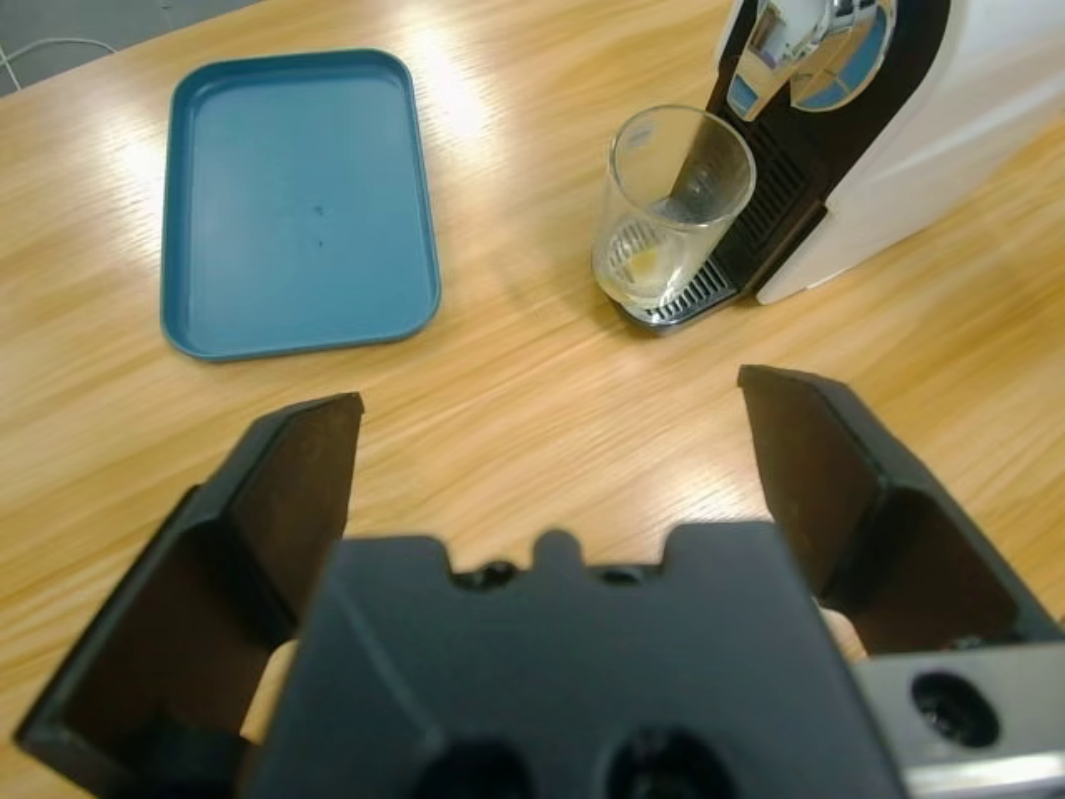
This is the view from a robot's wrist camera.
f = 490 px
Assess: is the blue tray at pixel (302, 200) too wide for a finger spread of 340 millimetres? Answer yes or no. No.
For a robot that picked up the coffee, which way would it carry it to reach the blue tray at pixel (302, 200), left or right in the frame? left
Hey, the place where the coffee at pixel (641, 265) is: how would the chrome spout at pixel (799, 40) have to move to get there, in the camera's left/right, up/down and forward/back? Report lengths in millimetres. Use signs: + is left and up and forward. [42, -55, 86]
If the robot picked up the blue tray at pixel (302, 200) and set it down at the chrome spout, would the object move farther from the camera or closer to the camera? closer
